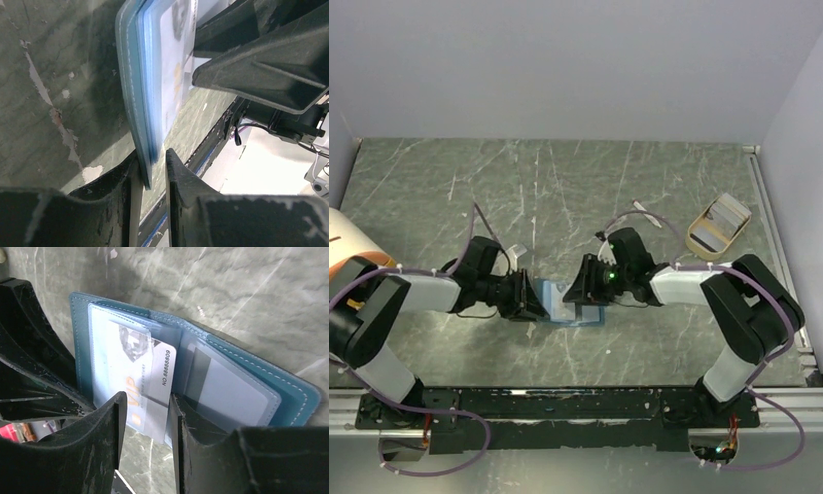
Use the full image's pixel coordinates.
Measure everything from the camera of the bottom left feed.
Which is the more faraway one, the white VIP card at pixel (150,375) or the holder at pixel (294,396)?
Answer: the white VIP card
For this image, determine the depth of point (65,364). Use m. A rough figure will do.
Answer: 0.19 metres
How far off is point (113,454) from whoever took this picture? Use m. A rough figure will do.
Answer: 0.10 metres
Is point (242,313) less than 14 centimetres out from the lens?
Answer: yes
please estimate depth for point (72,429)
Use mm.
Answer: 84 millimetres
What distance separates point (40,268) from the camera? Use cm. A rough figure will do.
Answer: 27 centimetres
